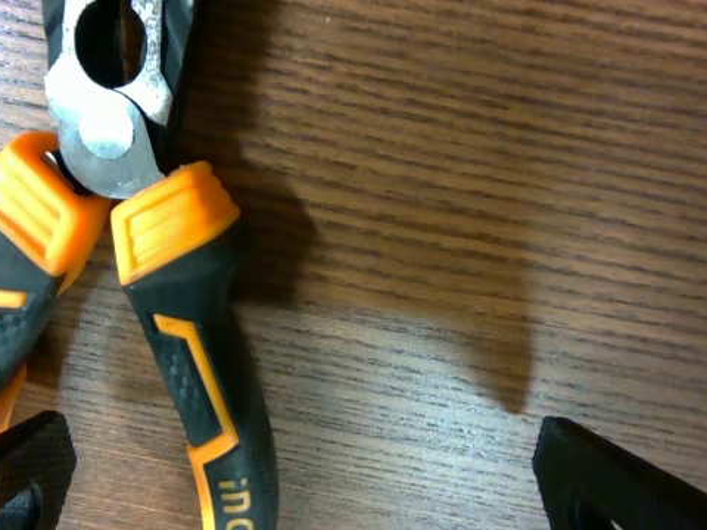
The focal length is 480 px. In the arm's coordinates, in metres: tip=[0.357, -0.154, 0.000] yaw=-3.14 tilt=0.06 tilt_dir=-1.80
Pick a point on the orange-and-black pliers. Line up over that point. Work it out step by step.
Orange-and-black pliers: pixel (33, 203)
Where the gripper would land: (303, 403)
Offset right in the image ≈ -0.041 m
Offset up in the image ≈ 0.049 m
Image right, in the arm's axes = (cos(yaw), sin(yaw)) = (cos(-3.14), sin(-3.14)) = (-1.000, -0.002)
Image up, in the arm's axes = (-sin(yaw), cos(yaw)) = (0.002, -1.000)
Move = offset right × image right + offset up × image up = -0.041 × (-1.000, -0.002) + 0.049 × (0.002, -1.000) = (0.041, -0.049) m
Goal = tip + move = (0.357, -0.154) + (0.041, -0.049) = (0.398, -0.203) m
Length of the move = √(0.041² + (-0.049)²) = 0.064 m
Lined up already (within 0.02 m)? 0.064 ≥ 0.02, so no
